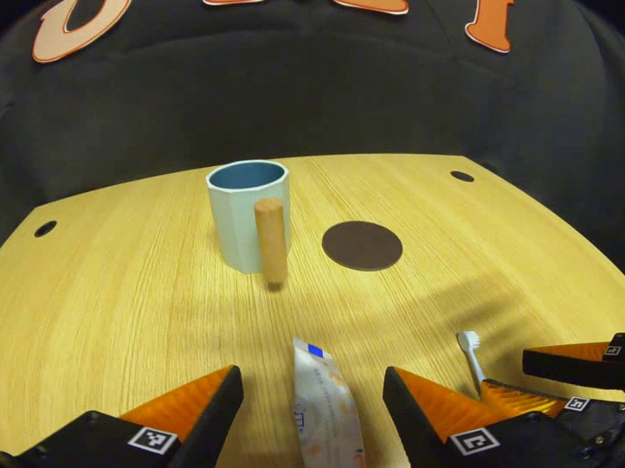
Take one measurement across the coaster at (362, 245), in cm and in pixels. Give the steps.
True size ≈ 9.4 cm
Opposite edges: (322, 238), (402, 253)
Apparent size = sqrt((402 - 322)^2 + (253 - 238)^2) = 81 px
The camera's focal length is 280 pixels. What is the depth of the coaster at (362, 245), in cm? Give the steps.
Distance from the camera = focal length * true size / apparent size = 280 * 9.4 / 81 = 32.5 cm
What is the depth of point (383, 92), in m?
0.450
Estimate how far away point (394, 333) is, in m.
0.221
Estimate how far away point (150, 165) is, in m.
0.492
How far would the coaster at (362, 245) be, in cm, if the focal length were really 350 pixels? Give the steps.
Distance from the camera = focal length * true size / apparent size = 350 * 9.4 / 81 = 40.6 cm
